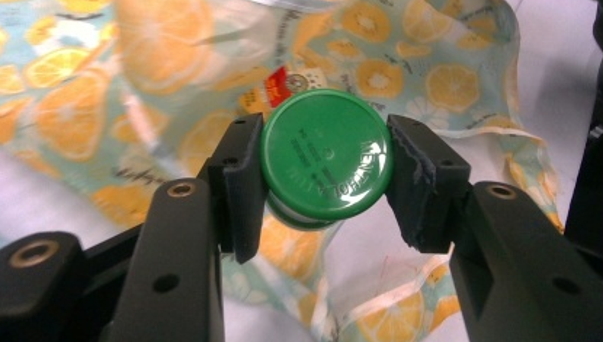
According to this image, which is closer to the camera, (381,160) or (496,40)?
(381,160)

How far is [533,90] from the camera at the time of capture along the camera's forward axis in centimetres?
30.0

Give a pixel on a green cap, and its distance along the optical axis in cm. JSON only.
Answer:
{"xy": [326, 150], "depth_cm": 8.5}

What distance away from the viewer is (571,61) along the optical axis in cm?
32.2

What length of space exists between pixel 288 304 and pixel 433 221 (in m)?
0.135

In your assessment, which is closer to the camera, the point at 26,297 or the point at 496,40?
the point at 26,297

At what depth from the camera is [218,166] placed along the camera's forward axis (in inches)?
2.84

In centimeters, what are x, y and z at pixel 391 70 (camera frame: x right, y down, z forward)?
(8.0, -8.9, 28.0)

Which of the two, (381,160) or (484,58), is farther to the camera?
(484,58)

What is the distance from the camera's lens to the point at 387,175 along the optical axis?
8.5 centimetres

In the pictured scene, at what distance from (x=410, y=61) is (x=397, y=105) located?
0.049 m

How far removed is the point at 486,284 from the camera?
0.066 m

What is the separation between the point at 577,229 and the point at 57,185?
38.5 centimetres

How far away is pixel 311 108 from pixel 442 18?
0.868ft

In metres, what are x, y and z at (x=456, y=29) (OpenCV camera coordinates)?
(0.139, -0.126, 0.279)

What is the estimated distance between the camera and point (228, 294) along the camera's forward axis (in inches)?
7.70

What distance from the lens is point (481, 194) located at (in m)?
0.069

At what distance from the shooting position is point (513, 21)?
0.778 ft
